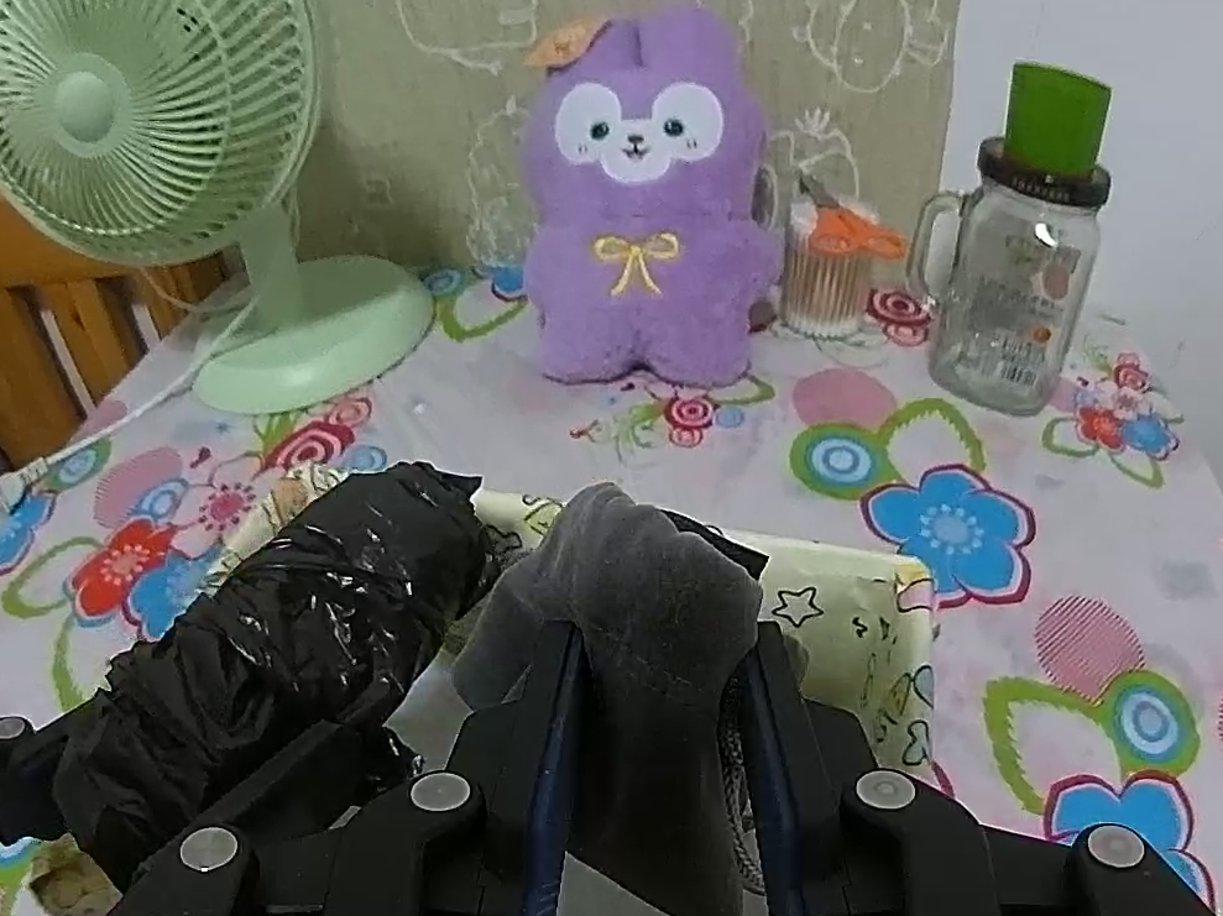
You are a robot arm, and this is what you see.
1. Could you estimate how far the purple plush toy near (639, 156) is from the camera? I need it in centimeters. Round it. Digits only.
38
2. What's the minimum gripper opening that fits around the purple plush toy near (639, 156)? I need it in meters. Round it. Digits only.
0.12
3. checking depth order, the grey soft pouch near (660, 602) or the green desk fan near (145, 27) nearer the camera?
grey soft pouch
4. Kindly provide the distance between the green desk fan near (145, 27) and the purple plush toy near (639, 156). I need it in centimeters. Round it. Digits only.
25
